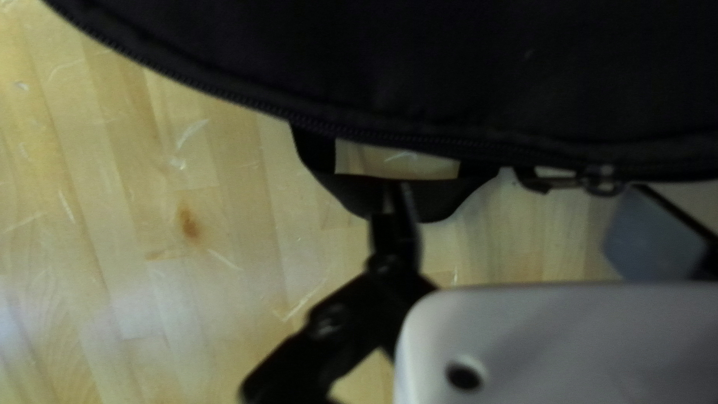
How far back from the lens is the surface at (116, 93), in cm?
21.8

Find the distance between the surface at (412, 264) and the camera. Answer in cm.
10.9

From this vantage point, how far off is the surface at (56, 244), in cm?
24.2

Estimate depth: the surface at (379, 244). Answer in cm.
12.1

Tell me how far into the scene the surface at (85, 323) sits, measured from the camera. Answer in cm.
26.0

So how far is the surface at (277, 157) from the surface at (116, 93), in cm?
9.4

Judge whether the surface at (277, 157) lies more than 45 cm away from the camera. True or false?
false

